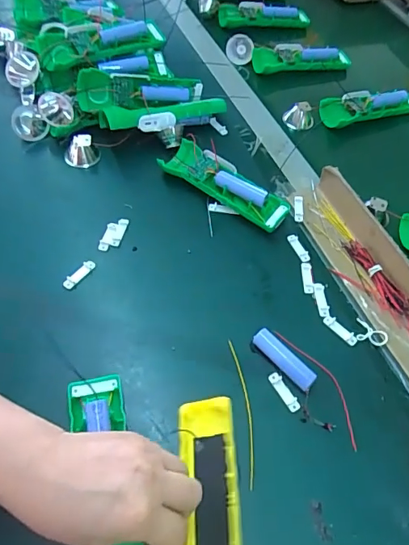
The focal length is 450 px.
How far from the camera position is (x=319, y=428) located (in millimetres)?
405

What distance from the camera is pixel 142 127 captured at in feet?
1.850

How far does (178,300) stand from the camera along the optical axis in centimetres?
47.6

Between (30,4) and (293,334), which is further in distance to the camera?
(30,4)

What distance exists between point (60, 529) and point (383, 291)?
35.5cm

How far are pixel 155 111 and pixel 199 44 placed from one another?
0.264 metres

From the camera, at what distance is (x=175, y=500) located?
0.307 metres

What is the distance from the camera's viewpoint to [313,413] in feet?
1.346

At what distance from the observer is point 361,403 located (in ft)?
1.372

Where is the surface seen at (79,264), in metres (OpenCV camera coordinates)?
(-0.130, -0.010, 0.483)

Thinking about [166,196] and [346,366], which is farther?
[166,196]

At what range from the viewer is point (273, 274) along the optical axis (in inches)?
19.24

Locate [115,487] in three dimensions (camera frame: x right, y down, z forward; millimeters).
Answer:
(-52, 126, 286)

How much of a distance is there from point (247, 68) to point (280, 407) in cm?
56.2

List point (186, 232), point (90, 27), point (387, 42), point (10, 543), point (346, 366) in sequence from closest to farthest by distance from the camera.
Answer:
point (10, 543), point (346, 366), point (186, 232), point (90, 27), point (387, 42)

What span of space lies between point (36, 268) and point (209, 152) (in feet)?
0.774

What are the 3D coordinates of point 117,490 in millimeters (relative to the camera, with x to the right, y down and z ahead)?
(-50, 127, 285)

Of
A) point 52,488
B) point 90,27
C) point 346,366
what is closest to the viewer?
point 52,488

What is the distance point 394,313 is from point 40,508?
0.353 m

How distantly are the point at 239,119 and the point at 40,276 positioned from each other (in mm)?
345

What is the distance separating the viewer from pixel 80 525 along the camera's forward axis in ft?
0.925

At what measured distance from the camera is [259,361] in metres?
0.436

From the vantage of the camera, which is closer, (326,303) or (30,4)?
(326,303)
